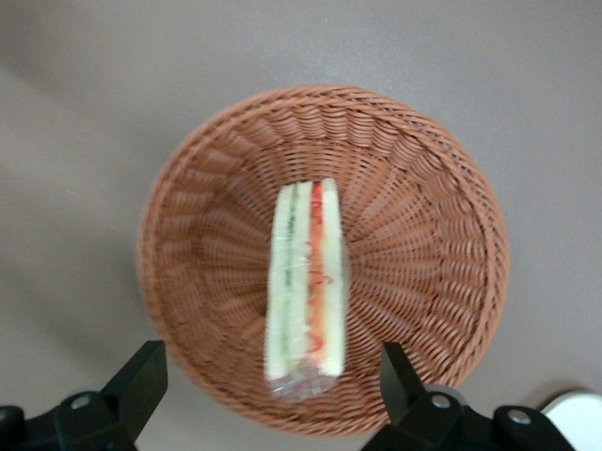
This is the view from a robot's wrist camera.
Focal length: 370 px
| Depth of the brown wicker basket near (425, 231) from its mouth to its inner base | 47 mm |
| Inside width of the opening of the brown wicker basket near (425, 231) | 274 mm |
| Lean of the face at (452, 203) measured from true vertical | 26° |
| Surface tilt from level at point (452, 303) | 63° |
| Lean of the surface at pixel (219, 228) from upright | 84° |
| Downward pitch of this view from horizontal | 77° |
